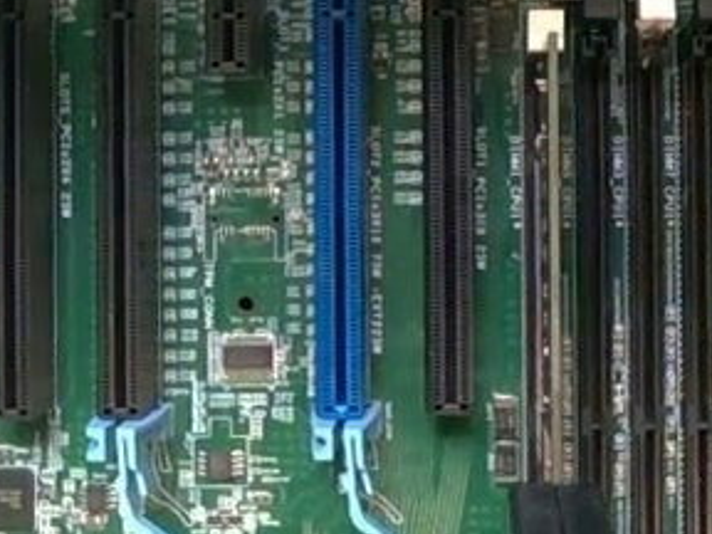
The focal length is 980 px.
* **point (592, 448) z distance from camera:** 190 mm
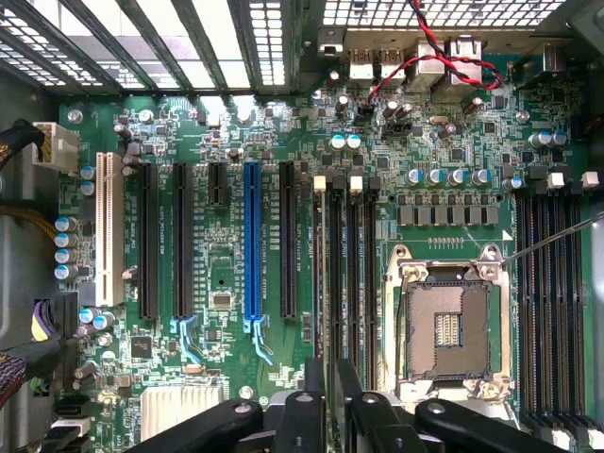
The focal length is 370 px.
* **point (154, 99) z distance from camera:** 223 mm
